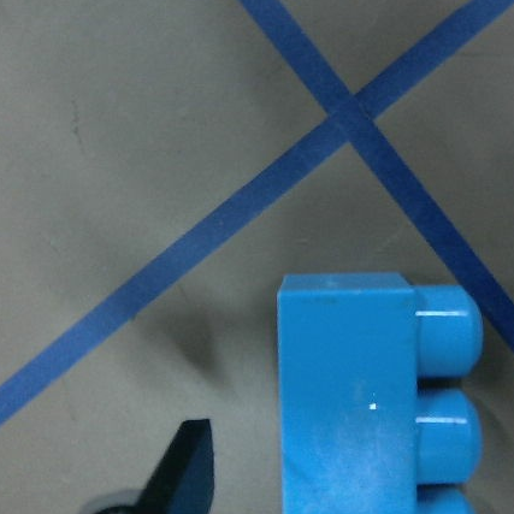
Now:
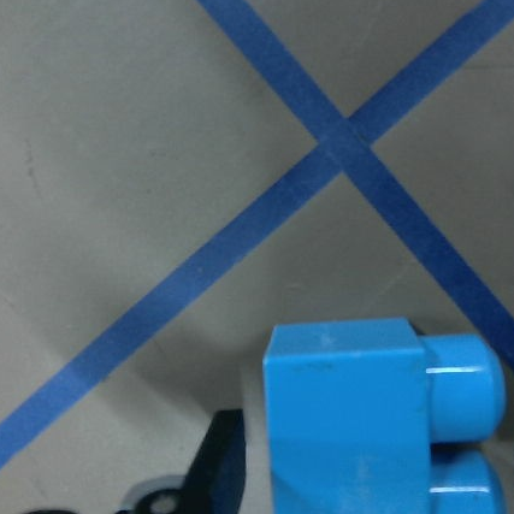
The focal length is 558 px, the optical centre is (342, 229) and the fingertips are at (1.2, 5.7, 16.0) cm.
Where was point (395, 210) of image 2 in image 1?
[393, 177]
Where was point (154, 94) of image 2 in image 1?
[187, 66]
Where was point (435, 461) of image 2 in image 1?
[420, 394]
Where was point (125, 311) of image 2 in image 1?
[154, 256]
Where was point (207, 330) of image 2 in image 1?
[225, 277]
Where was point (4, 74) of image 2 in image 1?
[56, 43]
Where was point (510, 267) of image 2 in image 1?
[492, 232]
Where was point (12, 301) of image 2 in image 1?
[55, 244]
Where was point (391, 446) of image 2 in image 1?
[383, 374]
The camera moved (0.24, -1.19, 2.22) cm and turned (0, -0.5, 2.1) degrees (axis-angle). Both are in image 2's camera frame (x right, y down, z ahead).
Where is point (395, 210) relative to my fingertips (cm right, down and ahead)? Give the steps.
Same point in image 1: (393, 177)
Lens distortion: small
With the camera's turn undone = (393, 177) rotated by (0, 0.5, -2.1) degrees = (396, 175)
Shift in y = 175 - 210 = -35 px
Pixels from centre = 175 - 229 = -54 px
Depth = (focal length * move down - pixels from centre * move ahead) / shift = (558 * (-1.19) - (-54) * 2.22) / (-35) = (-664.02 - (-119.88)) / (-35) = -544.14 / (-35) = 15.5 cm
Right of the camera = (x - centre x) * depth / focal length = (395 - 342) * 15.5 / 558 = 1.5 cm
Down from the camera = (y - centre y) * depth / focal length = (210 - 229) * 15.5 / 558 = -0.5 cm
Offset = (right, down, depth) - fingertips = (1.5, -0.5, 15.5) - (1.2, 5.7, 16.0) = (0.3, -6.2, -0.5) cm
Between the fingers? no
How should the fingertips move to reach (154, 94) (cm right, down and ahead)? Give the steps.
Same point in image 1: (187, 66)
Lens distortion: small
With the camera's turn undone = (187, 66) rotated by (0, 0.5, -2.1) degrees = (186, 72)
Shift in x = 186 - 154 = 32 px
Pixels from centre = 186 - 342 = -156 px
Depth = (focal length * move right - pixels from centre * move ahead) / shift = (558 * 0.24 - (-156) * 2.22) / 32 = (133.92 - (-346.32)) / 32 = 480.24 / 32 = 15.0 cm
Right of the camera = (x - centre x) * depth / focal length = (154 - 342) * 15.0 / 558 = -5.1 cm
Down from the camera = (y - centre y) * depth / focal length = (94 - 229) * 15.0 / 558 = -3.6 cm
Offset = (right, down, depth) - fingertips = (-5.1, -3.6, 15.0) - (1.2, 5.7, 16.0) = (-6.3, -9.3, -1.0) cm
Between the fingers? no
